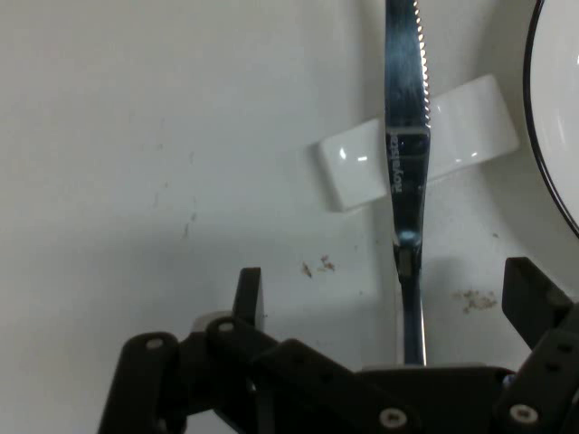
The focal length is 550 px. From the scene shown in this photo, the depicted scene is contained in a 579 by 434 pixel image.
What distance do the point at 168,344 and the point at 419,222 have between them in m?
0.125

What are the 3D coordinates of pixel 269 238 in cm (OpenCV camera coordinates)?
(-0.9, 1.0, 23.7)

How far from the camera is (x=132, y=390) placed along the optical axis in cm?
11.1

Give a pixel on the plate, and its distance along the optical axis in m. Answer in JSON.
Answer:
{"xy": [554, 108], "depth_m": 0.202}

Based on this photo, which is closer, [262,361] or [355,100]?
[262,361]

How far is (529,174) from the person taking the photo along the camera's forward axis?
224 mm

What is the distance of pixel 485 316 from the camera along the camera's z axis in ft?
0.746

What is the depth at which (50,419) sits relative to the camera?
251 millimetres

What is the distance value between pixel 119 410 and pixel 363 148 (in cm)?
14.7

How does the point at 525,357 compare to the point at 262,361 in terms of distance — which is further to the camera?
the point at 525,357

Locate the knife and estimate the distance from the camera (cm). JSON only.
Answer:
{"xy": [405, 171], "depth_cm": 21.6}

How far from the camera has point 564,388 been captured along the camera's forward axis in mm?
98

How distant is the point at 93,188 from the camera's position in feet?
0.806

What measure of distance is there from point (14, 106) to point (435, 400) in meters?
0.225

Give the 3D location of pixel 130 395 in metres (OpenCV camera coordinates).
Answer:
(-0.031, 0.036, 0.109)

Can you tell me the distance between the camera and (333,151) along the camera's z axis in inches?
8.81

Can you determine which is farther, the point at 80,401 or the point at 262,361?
the point at 80,401

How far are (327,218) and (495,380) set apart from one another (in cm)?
13.1

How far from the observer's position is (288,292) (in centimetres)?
23.7
